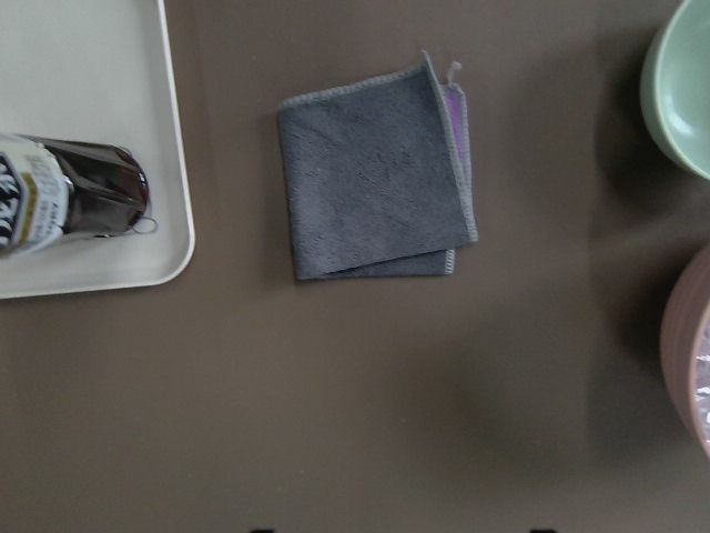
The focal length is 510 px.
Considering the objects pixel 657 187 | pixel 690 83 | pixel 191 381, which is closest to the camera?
pixel 690 83

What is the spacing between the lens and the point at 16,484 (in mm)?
403

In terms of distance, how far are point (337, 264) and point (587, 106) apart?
0.200 meters

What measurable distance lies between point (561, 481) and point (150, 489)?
318 mm

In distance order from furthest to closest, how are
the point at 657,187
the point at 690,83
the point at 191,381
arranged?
the point at 191,381
the point at 657,187
the point at 690,83

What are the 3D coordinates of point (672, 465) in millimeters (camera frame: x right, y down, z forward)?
(239, 152, 386)

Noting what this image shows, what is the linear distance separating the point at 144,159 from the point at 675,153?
34.4 centimetres

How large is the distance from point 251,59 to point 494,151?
0.582ft

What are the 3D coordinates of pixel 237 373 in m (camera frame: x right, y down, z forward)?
(-0.089, 0.081, 0.384)

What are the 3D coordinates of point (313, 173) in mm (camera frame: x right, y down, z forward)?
(-29, -62, 348)

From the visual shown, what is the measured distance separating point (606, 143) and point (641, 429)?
212 mm

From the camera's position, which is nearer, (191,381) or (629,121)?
(629,121)

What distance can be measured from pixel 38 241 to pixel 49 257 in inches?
5.19

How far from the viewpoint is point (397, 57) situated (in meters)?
0.346

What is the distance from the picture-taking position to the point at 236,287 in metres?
0.374

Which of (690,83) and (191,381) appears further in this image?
(191,381)

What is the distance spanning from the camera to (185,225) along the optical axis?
0.364 metres

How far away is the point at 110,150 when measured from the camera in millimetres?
334

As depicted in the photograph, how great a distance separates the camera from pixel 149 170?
0.361 meters

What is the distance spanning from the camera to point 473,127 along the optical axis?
0.351m

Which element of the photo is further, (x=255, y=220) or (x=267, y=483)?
(x=267, y=483)

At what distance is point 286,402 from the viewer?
1.268ft

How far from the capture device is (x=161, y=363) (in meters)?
0.384
